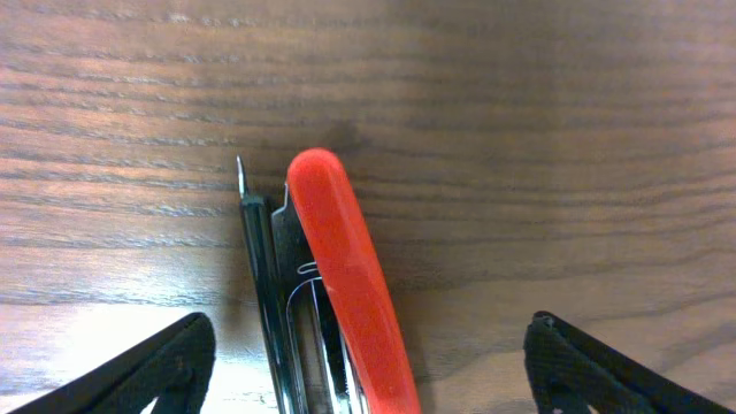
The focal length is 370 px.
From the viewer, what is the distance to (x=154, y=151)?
0.112 m

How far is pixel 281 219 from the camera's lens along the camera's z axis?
0.332ft

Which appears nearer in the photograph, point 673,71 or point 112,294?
point 112,294

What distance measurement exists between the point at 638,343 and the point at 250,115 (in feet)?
0.524

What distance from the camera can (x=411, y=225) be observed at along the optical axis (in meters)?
0.124

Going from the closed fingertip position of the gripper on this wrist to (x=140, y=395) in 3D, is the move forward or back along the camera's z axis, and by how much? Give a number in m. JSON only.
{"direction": "back", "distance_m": 0.028}

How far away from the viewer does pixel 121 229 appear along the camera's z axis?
0.111 m

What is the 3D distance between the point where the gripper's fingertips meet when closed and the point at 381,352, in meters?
0.010

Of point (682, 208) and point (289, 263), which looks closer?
point (289, 263)

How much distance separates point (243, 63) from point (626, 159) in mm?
137

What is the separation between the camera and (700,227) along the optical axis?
0.140m

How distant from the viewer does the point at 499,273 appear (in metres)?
0.128

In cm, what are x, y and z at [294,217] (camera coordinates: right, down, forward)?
(-1.9, 0.3, 10.0)

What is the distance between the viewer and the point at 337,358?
106 mm

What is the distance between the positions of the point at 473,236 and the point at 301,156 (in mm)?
65

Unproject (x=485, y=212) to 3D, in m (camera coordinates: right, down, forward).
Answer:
(0.041, 0.002, 0.127)

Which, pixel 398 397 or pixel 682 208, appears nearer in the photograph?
pixel 398 397

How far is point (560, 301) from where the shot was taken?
0.132m

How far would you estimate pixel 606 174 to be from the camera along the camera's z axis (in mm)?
134

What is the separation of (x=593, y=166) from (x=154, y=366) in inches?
5.69

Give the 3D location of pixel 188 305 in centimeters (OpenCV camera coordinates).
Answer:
(-5.4, 3.1, 11.4)

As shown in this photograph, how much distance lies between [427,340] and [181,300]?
0.080 meters

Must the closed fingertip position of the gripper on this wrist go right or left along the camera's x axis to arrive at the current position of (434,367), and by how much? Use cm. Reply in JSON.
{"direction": "right", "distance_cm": 2.4}

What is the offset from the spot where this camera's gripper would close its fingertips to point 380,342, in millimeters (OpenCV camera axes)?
(4, 3, 7)

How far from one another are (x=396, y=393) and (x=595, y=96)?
12.1cm
